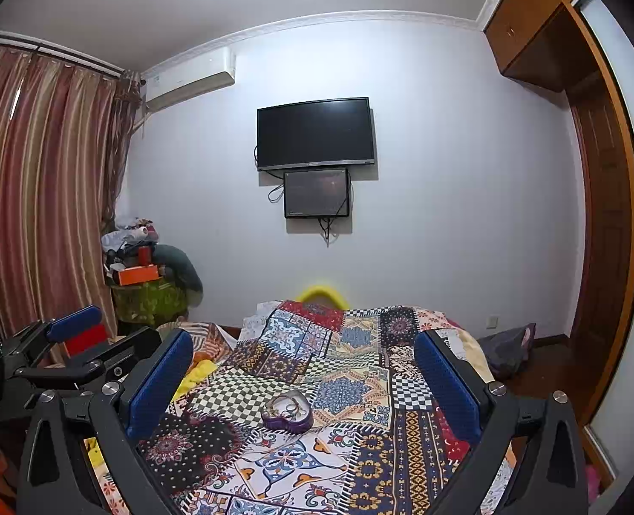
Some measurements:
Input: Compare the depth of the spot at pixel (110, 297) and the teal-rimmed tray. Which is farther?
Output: I can't find the teal-rimmed tray in this picture.
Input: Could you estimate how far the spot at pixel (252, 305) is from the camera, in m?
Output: About 1.80 meters.
